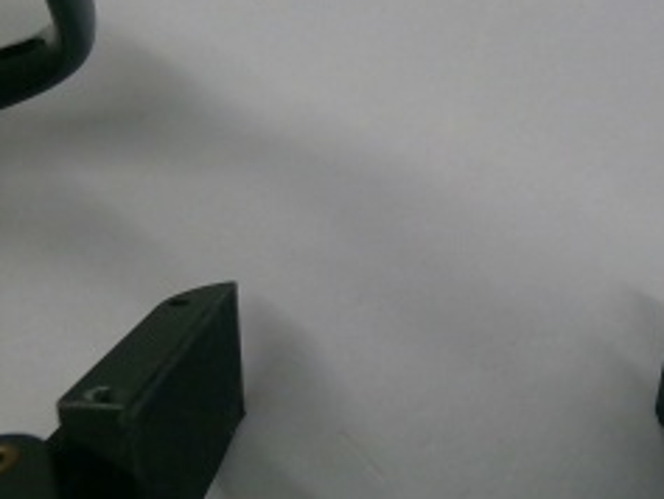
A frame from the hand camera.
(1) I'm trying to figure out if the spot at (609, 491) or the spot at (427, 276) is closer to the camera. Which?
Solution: Of the spot at (609, 491) and the spot at (427, 276), the lower depth value goes to the spot at (609, 491).
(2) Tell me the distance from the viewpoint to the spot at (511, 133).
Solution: As far as I can tell, the spot at (511, 133) is 13 cm from the camera.
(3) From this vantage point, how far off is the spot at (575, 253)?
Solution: The picture puts the spot at (575, 253) at a depth of 11 cm.
